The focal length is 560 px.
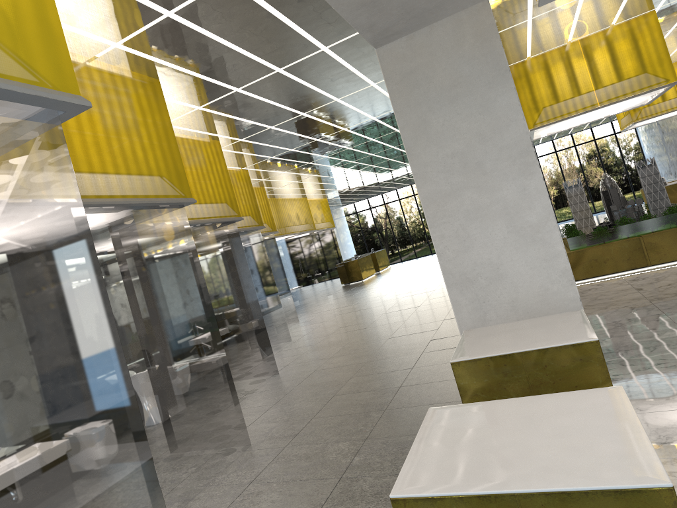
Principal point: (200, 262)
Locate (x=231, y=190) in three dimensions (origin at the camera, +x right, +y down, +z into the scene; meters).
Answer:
(0.75, -1.76, 13.82)

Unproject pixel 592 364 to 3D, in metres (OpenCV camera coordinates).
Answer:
(3.57, 0.93, 5.15)

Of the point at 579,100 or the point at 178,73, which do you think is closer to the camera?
the point at 178,73

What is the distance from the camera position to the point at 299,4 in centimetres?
768

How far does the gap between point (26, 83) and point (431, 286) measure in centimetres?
2292

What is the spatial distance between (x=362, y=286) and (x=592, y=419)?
3080 centimetres

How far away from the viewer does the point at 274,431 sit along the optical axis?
9.07 metres

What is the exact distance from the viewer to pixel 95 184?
695 centimetres

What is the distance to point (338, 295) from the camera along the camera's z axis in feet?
103

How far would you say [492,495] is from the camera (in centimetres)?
291

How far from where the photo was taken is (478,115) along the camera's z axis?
8.11m

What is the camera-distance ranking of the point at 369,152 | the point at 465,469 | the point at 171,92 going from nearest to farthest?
the point at 465,469, the point at 171,92, the point at 369,152

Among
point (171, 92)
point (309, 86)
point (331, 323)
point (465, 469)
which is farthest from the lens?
point (331, 323)

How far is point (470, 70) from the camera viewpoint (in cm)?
810

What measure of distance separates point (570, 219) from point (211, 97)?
3981 cm

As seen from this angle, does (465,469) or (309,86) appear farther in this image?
(309,86)

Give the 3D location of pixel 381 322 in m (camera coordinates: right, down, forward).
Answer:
(5.55, 1.84, 17.37)

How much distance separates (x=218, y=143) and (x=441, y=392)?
25.8 ft

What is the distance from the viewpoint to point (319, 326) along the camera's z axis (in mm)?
20491

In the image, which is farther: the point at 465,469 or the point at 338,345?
the point at 338,345

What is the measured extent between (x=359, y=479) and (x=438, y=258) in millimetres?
3811

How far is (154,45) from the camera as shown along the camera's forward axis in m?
7.70

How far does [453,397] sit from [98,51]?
6.99 metres
